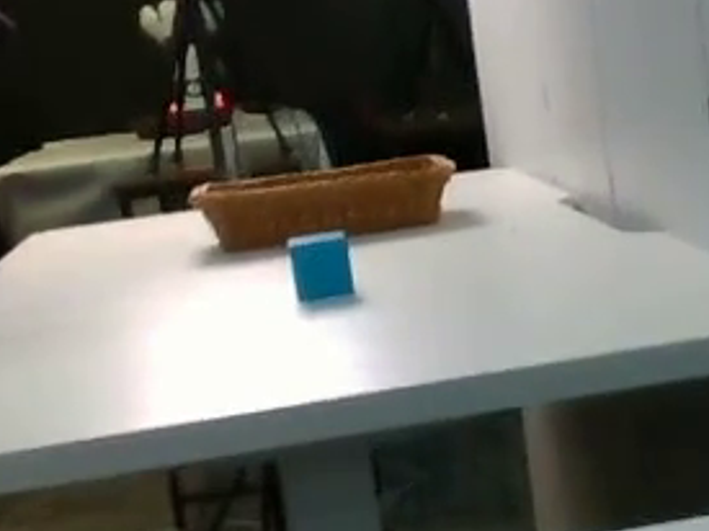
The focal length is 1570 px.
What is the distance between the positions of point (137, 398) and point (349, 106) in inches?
119.74

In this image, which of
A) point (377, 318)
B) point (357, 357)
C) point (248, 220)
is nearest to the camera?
point (357, 357)

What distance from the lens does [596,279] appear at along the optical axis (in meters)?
1.19

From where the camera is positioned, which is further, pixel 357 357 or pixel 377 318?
pixel 377 318

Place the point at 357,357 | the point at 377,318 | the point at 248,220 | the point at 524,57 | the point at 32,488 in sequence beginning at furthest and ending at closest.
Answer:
the point at 524,57 → the point at 248,220 → the point at 377,318 → the point at 357,357 → the point at 32,488

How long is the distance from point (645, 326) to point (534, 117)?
926 mm

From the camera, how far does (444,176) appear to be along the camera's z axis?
1.69 metres

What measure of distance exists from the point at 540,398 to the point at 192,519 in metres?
2.09

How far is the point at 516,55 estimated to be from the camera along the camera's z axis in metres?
1.95

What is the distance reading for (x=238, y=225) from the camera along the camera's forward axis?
5.587 feet

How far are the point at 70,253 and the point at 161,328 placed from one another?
61.9cm

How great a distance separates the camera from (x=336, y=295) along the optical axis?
1325mm

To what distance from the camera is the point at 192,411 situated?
0.98 meters

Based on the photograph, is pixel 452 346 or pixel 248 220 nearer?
pixel 452 346

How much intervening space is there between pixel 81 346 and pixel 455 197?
0.73 m

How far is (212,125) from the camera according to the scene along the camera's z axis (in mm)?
3748

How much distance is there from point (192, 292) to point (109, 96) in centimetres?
271.0

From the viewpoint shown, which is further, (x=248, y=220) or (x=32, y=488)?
(x=248, y=220)

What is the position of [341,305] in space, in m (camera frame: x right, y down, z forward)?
(-0.010, 0.032, 1.275)

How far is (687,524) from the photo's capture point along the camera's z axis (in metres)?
0.66

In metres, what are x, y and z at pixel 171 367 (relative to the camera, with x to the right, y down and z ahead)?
(-0.128, 0.072, 1.127)

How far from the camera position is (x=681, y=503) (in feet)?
3.92

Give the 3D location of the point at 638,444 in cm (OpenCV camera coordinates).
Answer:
(23.0, 14.6, 126.1)
